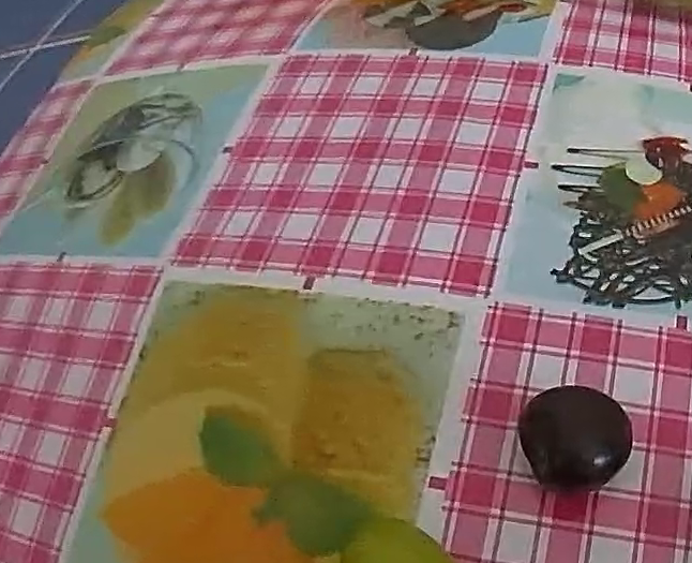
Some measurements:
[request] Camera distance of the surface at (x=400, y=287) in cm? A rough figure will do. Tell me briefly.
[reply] It's roughly 21 cm from the lens.
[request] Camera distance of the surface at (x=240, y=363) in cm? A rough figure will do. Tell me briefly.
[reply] It's roughly 21 cm from the lens.
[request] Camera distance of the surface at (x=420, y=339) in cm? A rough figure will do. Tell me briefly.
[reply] It's roughly 20 cm from the lens.
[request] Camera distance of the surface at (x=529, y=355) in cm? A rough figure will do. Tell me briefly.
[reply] It's roughly 19 cm from the lens.
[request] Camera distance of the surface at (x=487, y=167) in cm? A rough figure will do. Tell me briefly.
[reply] It's roughly 24 cm from the lens.
